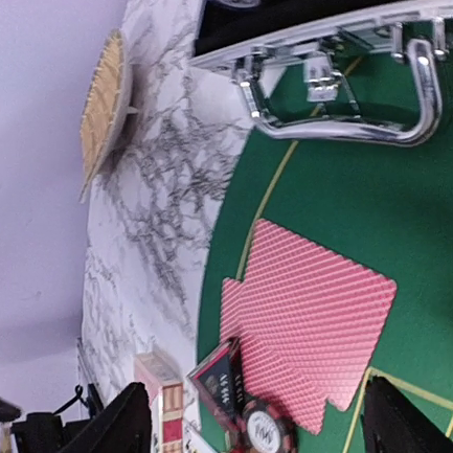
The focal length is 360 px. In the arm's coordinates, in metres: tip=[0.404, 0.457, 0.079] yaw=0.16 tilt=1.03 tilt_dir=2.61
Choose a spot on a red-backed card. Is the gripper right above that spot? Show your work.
Red-backed card: at (317, 309)
Where the gripper would land: (377, 359)
Gap right in the image: about -0.032 m
Gap up in the image: about 0.018 m
Image right, in the arm's axes = (cos(yaw), sin(yaw)) = (cos(0.16), sin(0.16)) = (0.987, 0.159)
Image up, in the arm's axes = (-sin(yaw), cos(yaw)) = (-0.159, 0.987)
Move = gap right * image right + gap up * image up = -0.032 * (0.987, 0.159) + 0.018 * (-0.159, 0.987) = (-0.034, 0.013) m
New position = tip + move = (0.404, 0.457) + (-0.034, 0.013) = (0.370, 0.470) m
Length of the move = sqrt((-0.034)^2 + 0.013^2) = 0.036 m
Lined up (within 0.02 m)? 0.036 >= 0.02, so no
